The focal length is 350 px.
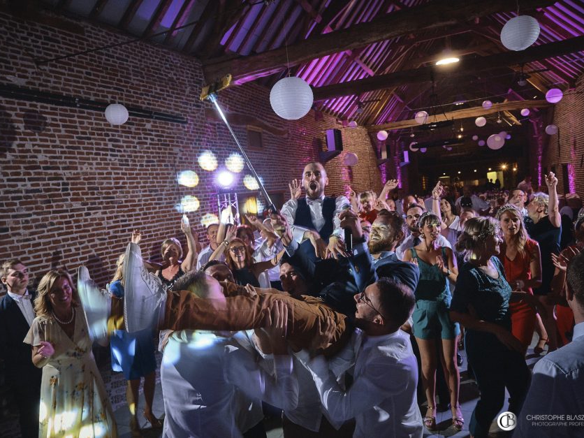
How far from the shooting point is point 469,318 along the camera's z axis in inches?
83.0

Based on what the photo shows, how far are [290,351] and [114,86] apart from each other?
4898mm

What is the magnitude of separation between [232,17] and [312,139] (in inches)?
199

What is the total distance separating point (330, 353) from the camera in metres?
1.48

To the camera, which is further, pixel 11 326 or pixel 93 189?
pixel 93 189

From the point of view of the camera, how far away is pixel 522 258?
3.08m

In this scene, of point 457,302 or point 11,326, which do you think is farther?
point 11,326

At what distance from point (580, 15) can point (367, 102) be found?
595cm

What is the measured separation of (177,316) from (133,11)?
552 centimetres

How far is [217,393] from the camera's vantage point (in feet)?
5.70

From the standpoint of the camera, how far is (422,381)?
329 centimetres

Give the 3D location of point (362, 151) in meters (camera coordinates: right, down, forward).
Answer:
(2.96, -2.86, 14.85)

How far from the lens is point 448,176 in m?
26.4

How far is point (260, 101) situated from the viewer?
325 inches

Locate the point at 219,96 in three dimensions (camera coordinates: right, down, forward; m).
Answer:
(-1.45, -2.42, 6.95)

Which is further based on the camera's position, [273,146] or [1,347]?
[273,146]

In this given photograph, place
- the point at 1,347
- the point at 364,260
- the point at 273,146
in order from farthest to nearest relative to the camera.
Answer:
the point at 273,146 > the point at 1,347 > the point at 364,260

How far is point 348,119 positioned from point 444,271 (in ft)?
36.9

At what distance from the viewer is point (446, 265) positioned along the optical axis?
3.05 meters

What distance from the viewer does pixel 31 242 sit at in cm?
387

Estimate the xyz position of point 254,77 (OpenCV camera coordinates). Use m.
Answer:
(-0.70, -2.64, 6.55)

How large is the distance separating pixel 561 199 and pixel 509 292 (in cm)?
706

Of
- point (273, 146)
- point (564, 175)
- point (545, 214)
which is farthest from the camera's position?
point (564, 175)
